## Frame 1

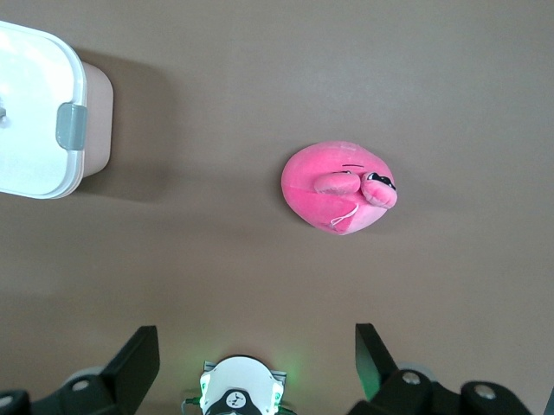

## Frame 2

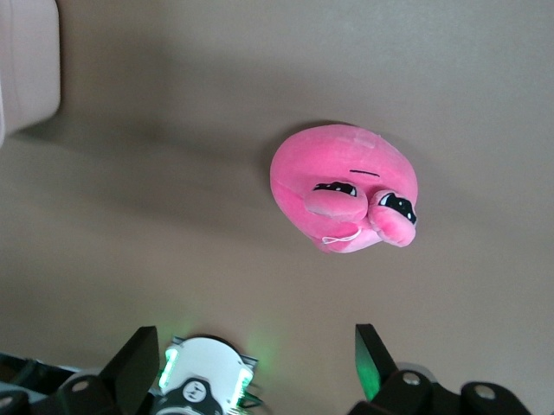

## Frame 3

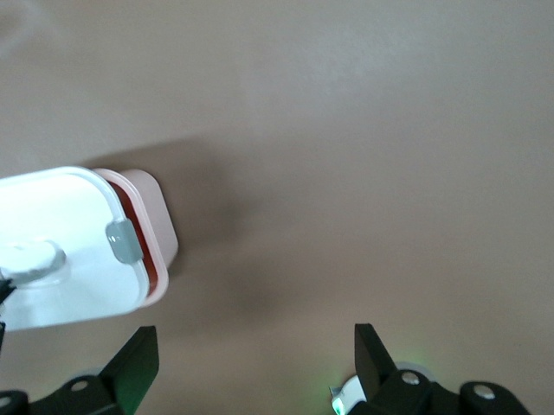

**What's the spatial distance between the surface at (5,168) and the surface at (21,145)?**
I get 0.062 m.

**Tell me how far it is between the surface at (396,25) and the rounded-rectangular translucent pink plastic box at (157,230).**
~0.508 m

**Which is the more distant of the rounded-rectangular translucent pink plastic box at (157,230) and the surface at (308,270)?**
The more distant is the surface at (308,270).

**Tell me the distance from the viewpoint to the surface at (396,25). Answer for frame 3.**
About 0.532 m.

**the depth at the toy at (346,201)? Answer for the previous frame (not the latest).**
0.311 m from the camera.

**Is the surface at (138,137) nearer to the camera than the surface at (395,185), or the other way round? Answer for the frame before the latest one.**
Should be the surface at (395,185).

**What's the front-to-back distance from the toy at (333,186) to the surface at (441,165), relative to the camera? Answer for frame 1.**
My estimate is 0.170 m.

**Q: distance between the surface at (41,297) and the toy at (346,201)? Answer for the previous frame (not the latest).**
0.719 m

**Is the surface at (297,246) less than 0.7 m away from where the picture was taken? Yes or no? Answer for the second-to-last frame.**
Yes

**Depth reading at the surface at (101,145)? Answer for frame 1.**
I'd estimate 0.583 m.

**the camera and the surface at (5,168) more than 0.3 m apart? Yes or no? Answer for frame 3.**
Yes

